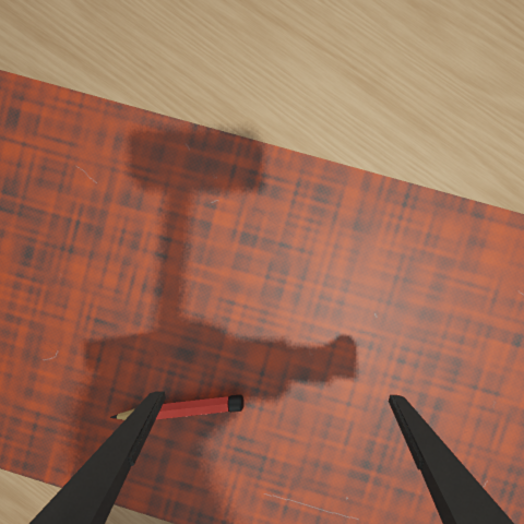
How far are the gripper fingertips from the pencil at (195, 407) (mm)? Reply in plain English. The pencil at (195, 407) lies roughly 79mm from the fingertips.
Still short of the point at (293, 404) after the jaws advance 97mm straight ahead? No.
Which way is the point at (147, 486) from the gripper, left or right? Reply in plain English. To center on the point at (147, 486), the arm must translate left.
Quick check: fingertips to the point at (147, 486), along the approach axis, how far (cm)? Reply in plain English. Along the tool axis, the point at (147, 486) sits beyond the tool tip by 2.5cm.
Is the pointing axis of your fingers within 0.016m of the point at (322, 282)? No.
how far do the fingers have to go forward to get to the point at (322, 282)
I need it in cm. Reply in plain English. The gripper's remaining advance to be level with the point at (322, 282) is 6.7cm.
